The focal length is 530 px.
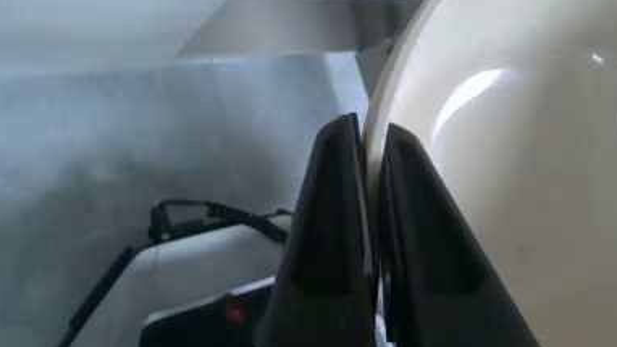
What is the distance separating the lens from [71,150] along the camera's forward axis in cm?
85.7

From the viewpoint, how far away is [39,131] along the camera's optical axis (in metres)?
0.835

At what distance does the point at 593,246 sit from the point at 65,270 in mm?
850

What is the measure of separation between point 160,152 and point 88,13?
1.498 feet

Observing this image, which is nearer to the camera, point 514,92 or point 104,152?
point 514,92

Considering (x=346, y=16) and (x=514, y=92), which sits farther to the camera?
(x=346, y=16)

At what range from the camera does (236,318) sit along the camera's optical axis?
0.743 metres

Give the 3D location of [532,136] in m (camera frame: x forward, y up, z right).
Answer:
(0.168, 0.012, 0.073)

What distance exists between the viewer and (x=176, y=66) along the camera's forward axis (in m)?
0.937

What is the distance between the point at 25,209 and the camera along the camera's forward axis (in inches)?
32.54

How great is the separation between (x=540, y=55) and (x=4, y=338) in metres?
0.898

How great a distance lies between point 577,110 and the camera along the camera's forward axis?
0.166m

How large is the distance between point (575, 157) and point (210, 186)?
841 mm

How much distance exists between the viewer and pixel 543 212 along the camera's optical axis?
0.559ft

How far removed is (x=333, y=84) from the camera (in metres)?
1.083

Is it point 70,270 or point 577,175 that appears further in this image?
point 70,270

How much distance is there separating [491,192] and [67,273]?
2.741ft

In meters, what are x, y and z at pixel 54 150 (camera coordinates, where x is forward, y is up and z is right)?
(0.845, 0.036, -0.402)

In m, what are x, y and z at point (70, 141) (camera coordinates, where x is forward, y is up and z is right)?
(0.856, 0.052, -0.382)

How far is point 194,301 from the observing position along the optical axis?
28.28 inches

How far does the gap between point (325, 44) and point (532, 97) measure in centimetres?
80.9
